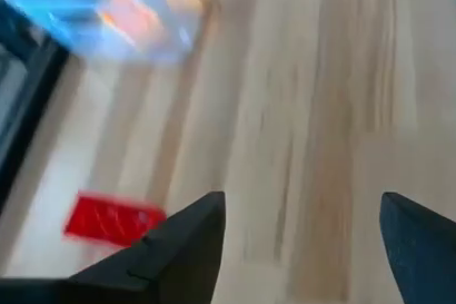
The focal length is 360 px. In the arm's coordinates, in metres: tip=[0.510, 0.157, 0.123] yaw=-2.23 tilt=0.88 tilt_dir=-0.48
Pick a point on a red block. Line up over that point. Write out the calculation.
Red block: pixel (114, 221)
Going straight down, the gripper lands at: (338, 278)
Gap right in the picture ≈ -0.151 m
Gap up in the picture ≈ 0.041 m
Picture right, in the arm's axes = (cos(yaw), sin(yaw)) = (cos(-2.23), sin(-2.23)) = (-0.612, -0.790)
Picture up, in the arm's axes = (-sin(yaw), cos(yaw)) = (0.790, -0.612)
Move = gap right × picture right + gap up × picture up = -0.151 × (-0.612, -0.790) + 0.041 × (0.790, -0.612) = (0.125, 0.094) m
New position = tip + move = (0.510, 0.157) + (0.125, 0.094) = (0.635, 0.251) m
Length of the move = √(0.125² + 0.094²) = 0.156 m
Already lined up (within 0.02 m)? 0.156 ≥ 0.02, so no
